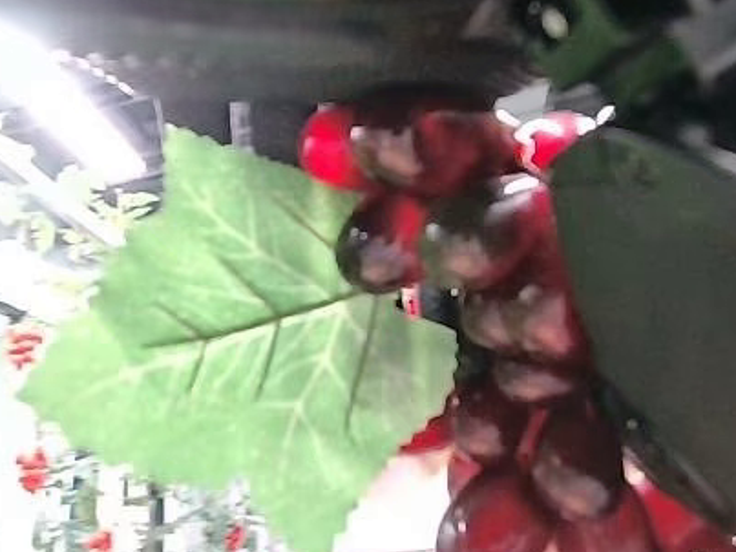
Give the depth of the spot at (x=464, y=362) relative to the camera. Roughly is fine.
Answer: Looks like 123mm.
Give the depth of the spot at (x=245, y=456) relative to the camera. Roughly is fine.
Answer: Looks like 131mm.
Give the depth of the spot at (x=446, y=214) relative to the camera. Roughly is fine.
Answer: Looks like 95mm.
Give the depth of the spot at (x=391, y=134) relative to the camera. Roughly is fine.
Answer: Looks like 92mm.
Give the depth of the spot at (x=457, y=167) relative to the camera. Roughly is fine.
Answer: Looks like 95mm.
Give the depth of the spot at (x=247, y=244) relative to the camera. Roughly is fine.
Answer: Looks like 123mm.
